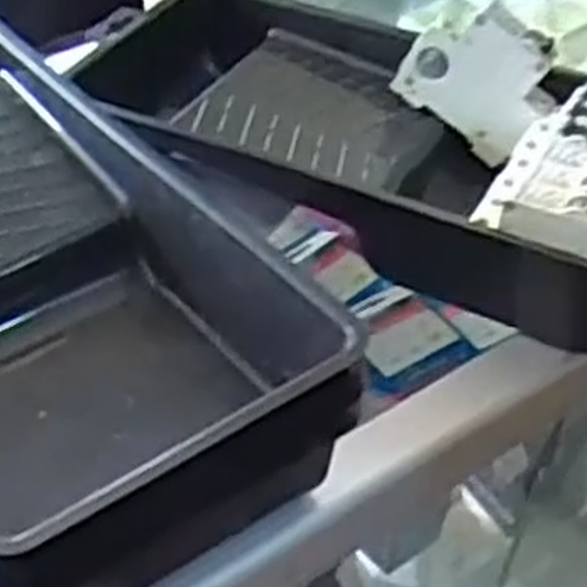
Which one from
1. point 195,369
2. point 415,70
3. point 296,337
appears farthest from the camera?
point 415,70

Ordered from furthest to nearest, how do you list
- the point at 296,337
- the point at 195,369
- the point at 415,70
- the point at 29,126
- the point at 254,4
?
1. the point at 254,4
2. the point at 415,70
3. the point at 29,126
4. the point at 195,369
5. the point at 296,337

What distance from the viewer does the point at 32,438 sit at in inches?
15.05

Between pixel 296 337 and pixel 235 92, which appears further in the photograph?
pixel 235 92

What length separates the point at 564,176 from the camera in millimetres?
463

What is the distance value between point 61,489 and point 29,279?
9.6cm

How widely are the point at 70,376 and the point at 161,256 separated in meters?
0.07

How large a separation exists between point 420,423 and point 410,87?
8.61 inches

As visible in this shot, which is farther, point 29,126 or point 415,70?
point 415,70

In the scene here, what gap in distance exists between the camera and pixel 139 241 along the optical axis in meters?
0.45

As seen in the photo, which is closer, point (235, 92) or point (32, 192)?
point (32, 192)

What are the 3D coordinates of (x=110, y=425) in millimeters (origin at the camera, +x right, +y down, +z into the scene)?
(-73, 53, 399)

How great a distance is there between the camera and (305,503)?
15.70 inches

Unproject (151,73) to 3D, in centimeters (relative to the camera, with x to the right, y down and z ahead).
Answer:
(-8.9, -13.5, 64.0)

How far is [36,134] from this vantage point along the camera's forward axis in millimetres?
473

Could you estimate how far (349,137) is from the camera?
0.57 m

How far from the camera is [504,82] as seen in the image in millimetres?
550

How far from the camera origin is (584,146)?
1.576ft

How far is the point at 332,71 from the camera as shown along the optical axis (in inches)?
24.39

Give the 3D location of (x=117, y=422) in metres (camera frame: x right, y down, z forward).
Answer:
(-0.071, 0.052, 0.401)

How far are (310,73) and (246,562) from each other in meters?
0.34

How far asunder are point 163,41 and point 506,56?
0.21 metres

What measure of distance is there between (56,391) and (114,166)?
0.352 feet
